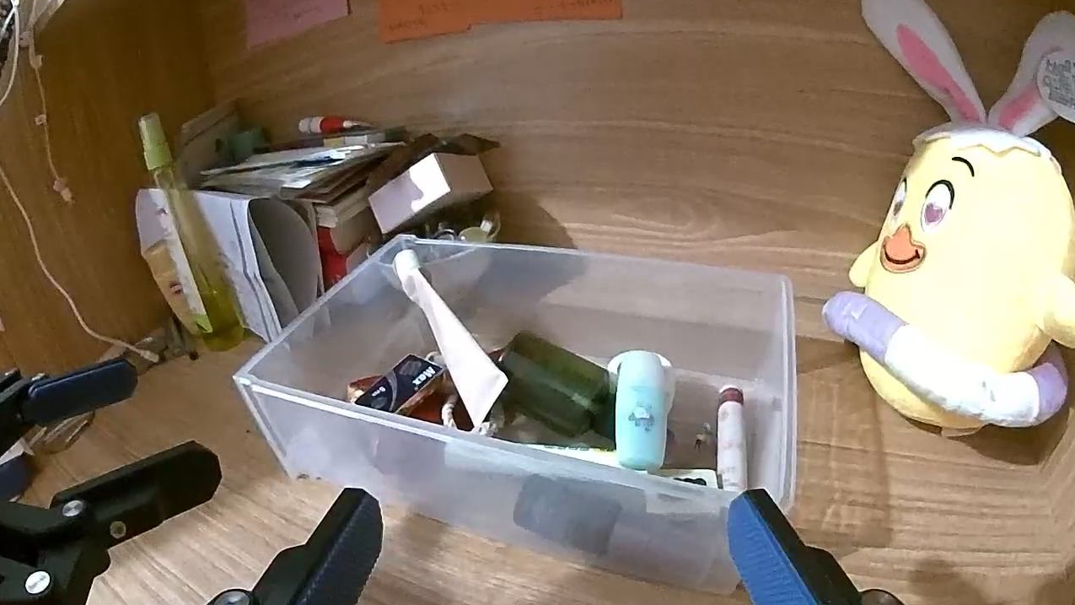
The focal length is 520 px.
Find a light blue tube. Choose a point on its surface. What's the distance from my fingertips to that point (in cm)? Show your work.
Where the fingertips would meet: pixel (554, 506), depth ~ 12.9 cm
Light blue tube: pixel (639, 419), depth ~ 24.0 cm
Forward = object depth - fingertip depth = 24.0 - 12.9 = 11.1 cm
Right of the fingertips ~ 4.0 cm
Down from the fingertips ~ -1.0 cm
Distance = sqrt(forward**2 + right**2 + down**2) = sqrt(11.1**2 + 4.0**2 + (-1.0)**2) = 11.8 cm
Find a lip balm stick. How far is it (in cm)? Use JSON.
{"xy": [732, 436], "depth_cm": 25.7}
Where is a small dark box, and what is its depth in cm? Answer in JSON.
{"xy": [401, 386], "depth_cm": 27.4}
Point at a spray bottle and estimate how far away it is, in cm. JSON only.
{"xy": [182, 234], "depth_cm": 33.9}
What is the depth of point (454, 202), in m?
0.387
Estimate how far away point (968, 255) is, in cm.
18.8
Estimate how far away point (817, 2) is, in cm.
24.8
